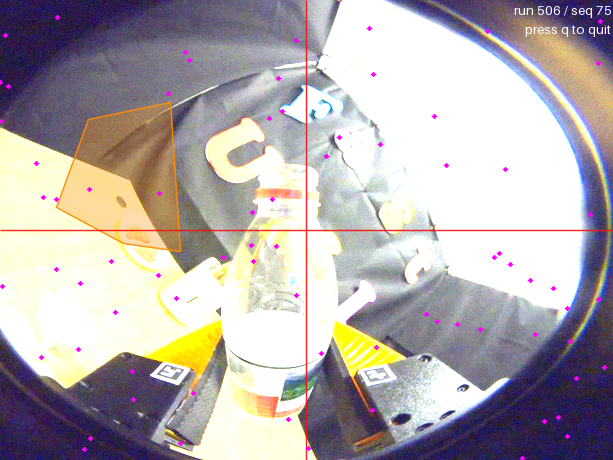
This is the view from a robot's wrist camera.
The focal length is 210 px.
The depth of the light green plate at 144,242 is 506 mm.
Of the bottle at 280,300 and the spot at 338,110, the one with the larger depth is the spot at 338,110.
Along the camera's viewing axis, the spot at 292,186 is 94 mm out.
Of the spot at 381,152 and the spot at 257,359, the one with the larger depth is the spot at 381,152.
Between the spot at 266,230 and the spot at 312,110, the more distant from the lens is the spot at 312,110.
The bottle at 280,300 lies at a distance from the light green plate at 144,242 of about 645 mm.
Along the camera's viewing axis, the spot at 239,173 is 807 mm out.
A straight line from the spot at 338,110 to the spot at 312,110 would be 185 mm long.
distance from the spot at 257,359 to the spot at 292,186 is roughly 96 mm
